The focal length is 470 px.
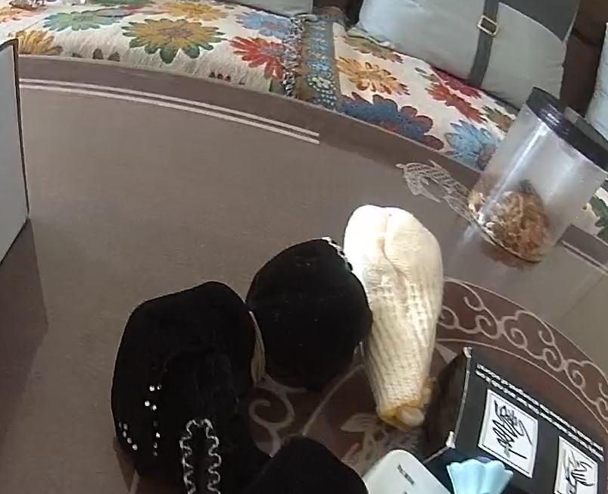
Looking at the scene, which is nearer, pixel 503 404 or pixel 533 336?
pixel 503 404

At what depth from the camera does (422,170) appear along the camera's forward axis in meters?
0.40

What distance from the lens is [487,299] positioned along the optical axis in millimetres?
295

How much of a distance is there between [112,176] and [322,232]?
13.1 cm

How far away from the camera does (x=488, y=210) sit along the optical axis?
0.36 meters

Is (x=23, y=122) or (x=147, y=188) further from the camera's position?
(x=23, y=122)

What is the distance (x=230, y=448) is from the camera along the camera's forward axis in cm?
12.6

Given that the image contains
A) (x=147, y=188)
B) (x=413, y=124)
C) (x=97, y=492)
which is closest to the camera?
(x=97, y=492)

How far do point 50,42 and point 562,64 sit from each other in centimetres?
120.0

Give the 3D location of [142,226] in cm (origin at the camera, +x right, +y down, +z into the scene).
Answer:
(-8.5, -1.3, 24.0)

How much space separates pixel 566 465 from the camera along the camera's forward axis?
0.17 metres

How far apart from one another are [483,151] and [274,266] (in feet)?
2.13

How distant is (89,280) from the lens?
20.3cm

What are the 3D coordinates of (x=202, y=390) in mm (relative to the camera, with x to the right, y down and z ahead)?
(-31, 44, 137)

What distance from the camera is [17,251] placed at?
8.00 inches

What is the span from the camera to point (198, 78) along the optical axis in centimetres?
40.8

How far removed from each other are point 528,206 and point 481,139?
0.46 metres

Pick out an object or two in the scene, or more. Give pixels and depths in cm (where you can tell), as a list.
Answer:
- cream knit sock (397,305): 19.4 cm
- black box (522,449): 16.9 cm
- sofa (166,25): 72.8 cm
- clear jar (537,176)
